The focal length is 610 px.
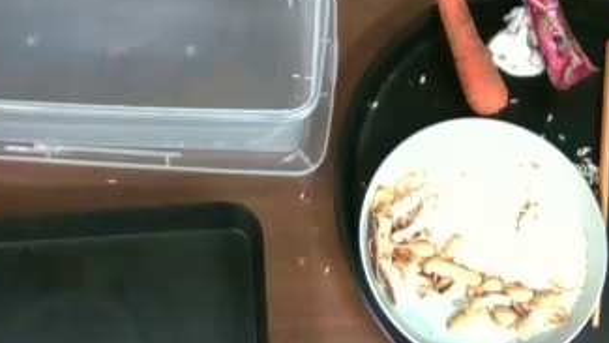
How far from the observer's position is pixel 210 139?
427 mm

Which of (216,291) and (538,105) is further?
(538,105)

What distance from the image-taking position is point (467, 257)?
0.439m

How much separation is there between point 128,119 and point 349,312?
198mm

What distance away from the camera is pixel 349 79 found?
0.492 meters

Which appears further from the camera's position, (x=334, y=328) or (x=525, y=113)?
(x=525, y=113)

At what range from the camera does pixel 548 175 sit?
1.505ft

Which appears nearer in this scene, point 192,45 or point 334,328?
point 334,328

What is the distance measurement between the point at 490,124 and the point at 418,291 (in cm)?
13.9

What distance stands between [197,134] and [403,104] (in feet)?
0.550

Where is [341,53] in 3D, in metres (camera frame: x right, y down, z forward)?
(0.032, -0.095, 0.499)

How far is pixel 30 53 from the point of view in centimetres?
49.0

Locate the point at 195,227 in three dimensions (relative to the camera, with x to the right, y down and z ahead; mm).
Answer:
(-77, 41, 449)

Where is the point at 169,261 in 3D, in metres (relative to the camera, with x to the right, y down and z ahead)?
(-0.095, 0.065, 0.442)

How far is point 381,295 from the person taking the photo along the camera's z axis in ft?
1.389

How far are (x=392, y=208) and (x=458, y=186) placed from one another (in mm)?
54

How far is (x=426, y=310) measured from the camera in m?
0.426

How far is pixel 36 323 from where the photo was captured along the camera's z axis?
1.404 ft

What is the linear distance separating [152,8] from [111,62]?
5.6cm

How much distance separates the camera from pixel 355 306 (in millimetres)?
435

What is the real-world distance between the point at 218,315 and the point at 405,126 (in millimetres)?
201
